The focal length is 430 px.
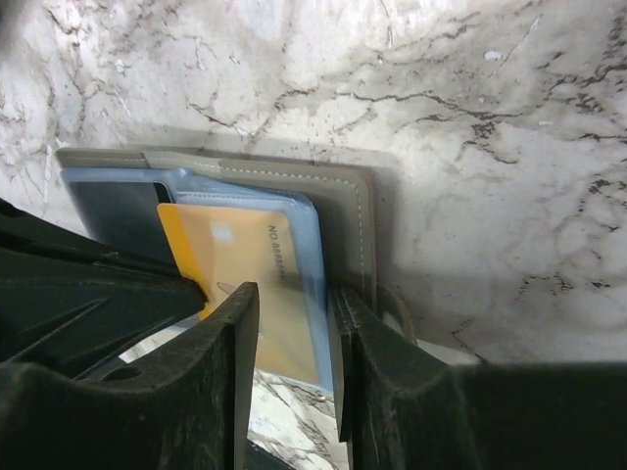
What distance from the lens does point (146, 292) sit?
16.5 cm

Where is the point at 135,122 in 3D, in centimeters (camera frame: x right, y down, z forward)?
(-8.7, -5.5, 20.8)

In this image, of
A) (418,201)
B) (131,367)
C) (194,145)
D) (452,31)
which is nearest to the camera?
(131,367)

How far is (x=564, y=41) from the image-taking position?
0.308 feet

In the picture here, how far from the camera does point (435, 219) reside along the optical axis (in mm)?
129

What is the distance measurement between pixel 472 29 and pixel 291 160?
0.073 meters

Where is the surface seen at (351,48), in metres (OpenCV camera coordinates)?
(0.011, -0.055, 0.126)

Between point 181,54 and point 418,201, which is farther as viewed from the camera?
point 181,54

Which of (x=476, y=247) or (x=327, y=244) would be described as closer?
(x=476, y=247)

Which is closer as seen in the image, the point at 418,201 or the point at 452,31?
the point at 452,31

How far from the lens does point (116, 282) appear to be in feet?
0.526

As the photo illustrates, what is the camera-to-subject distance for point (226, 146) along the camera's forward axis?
173 mm

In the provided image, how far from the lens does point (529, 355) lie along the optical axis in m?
0.126

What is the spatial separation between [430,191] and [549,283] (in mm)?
41

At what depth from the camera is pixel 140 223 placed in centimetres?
18.2

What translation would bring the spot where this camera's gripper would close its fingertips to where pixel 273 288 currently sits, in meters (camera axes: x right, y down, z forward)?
(-0.008, 0.000, 0.009)

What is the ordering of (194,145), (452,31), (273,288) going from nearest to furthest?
(452,31), (273,288), (194,145)

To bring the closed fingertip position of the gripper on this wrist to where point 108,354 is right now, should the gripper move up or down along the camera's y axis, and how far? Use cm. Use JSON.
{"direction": "down", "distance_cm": 3.0}

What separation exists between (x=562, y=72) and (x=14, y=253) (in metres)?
0.178

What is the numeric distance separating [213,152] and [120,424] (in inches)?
5.66

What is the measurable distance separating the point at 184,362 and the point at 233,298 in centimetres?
4.8

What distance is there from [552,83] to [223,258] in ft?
0.387

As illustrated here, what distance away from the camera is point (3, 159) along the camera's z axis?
34.2cm

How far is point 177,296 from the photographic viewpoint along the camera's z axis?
17.0 centimetres

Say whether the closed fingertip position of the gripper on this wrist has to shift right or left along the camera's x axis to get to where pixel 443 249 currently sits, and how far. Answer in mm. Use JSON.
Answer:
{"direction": "right", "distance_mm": 47}

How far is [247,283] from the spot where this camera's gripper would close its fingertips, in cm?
1.7

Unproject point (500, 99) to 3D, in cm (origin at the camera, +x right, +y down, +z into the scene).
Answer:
(4.7, -3.4, 10.6)
